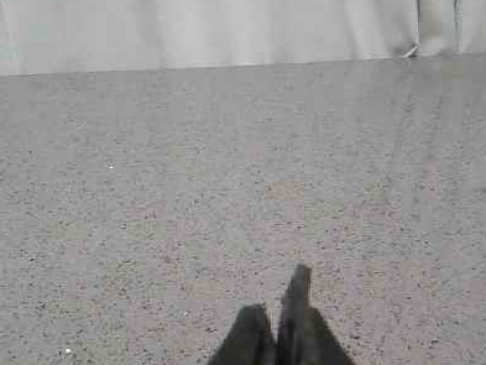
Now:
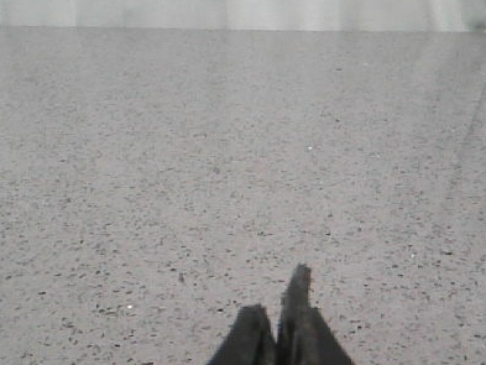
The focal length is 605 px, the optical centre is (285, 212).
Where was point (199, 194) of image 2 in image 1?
[154, 286]
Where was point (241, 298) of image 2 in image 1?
out of view
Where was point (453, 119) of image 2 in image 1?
[368, 176]
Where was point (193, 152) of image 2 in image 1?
[145, 236]
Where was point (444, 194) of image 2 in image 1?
[356, 269]
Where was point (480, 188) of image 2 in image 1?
[385, 260]
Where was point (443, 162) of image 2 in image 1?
[357, 231]
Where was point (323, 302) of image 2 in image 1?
out of view
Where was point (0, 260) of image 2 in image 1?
out of view
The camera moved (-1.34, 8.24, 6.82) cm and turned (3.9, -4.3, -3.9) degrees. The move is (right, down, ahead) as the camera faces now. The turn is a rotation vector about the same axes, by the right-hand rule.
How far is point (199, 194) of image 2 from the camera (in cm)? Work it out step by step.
Same point in image 1: (154, 286)
Lens distortion: small
With the camera's turn undone = (154, 286) rotated by (-3.9, 4.3, 3.9) degrees = (194, 319)
Disparity in y = 319 - 194 = 125 px
Pixels from centre = 319 - 212 = 107 px
Depth = (focal length · move down - pixels from centre · move ahead) / disparity = (605 · 8.24 - 107 · 6.82) / 125 = (4985.2 - 729.74) / 125 = 4255.46 / 125 = 34.0 cm
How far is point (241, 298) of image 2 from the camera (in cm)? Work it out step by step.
Same point in image 1: out of view, so can't triangulate
Depth by eye ≈ 25.5 cm
